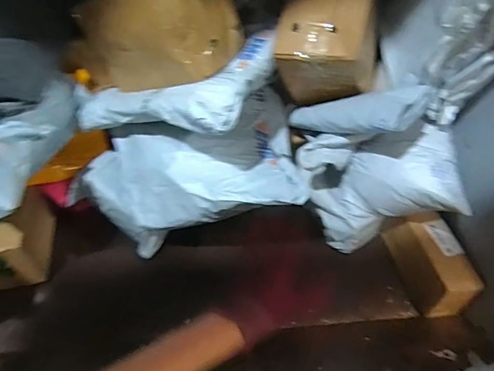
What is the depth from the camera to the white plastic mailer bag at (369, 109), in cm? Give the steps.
Opposite edges: (288, 123), (429, 100)
Real size parallel to the image plane: about 24.4 cm
Apparent size = sqrt((429 - 288)^2 + (123 - 100)^2) = 143 px
Focal length: about 390 px
Depth = focal length * real size / apparent size = 390 * 24.4 / 143 = 66.5 cm
